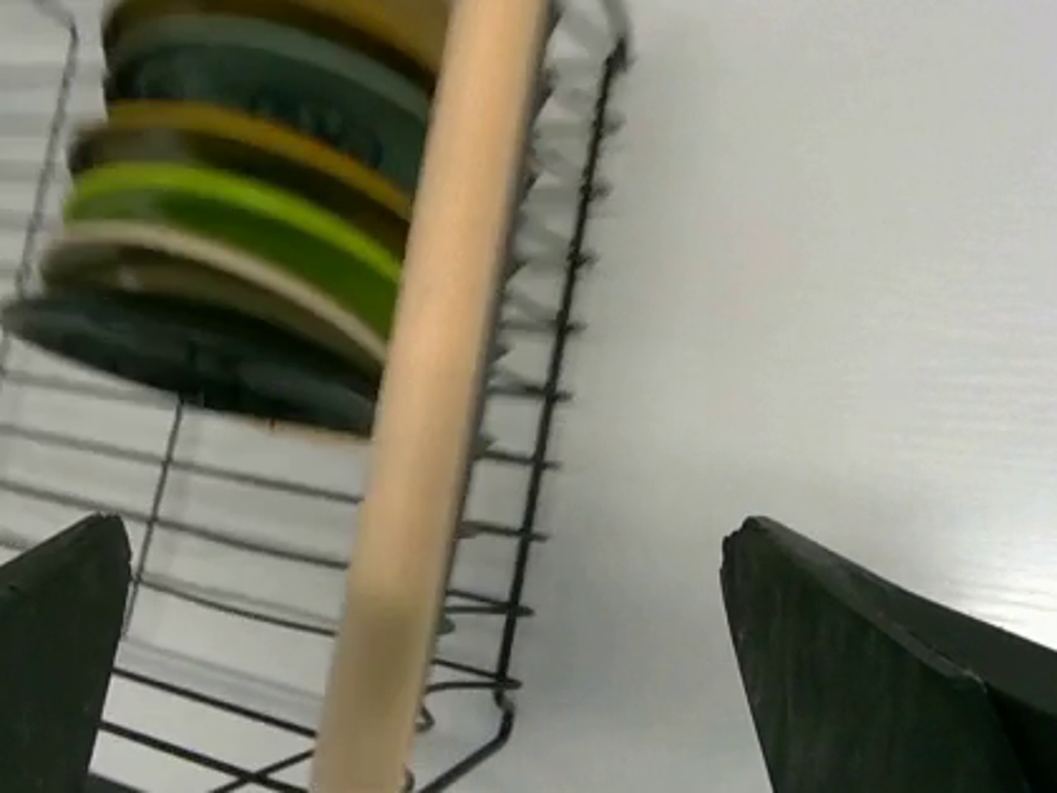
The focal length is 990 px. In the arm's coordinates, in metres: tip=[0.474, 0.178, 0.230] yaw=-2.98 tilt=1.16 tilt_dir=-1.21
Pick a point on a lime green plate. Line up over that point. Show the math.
Lime green plate: pixel (220, 205)
Going straight down, the gripper lands at: (705, 606)
Gap right in the image ≈ -0.114 m
Gap up in the image ≈ 0.120 m
Image right, in the arm's axes = (cos(yaw), sin(yaw)) = (cos(-2.98), sin(-2.98)) = (-0.987, -0.161)
Image up, in the arm's axes = (-sin(yaw), cos(yaw)) = (0.161, -0.987)
Move = gap right × image right + gap up × image up = -0.114 × (-0.987, -0.161) + 0.120 × (0.161, -0.987) = (0.132, -0.100) m
Target = tip + move = (0.474, 0.178) + (0.132, -0.100) = (0.606, 0.078) m
Distance to move = √(0.132² + (-0.100)²) = 0.166 m
Lined up before moving (within 0.02 m)? 0.166 ≥ 0.02, so no
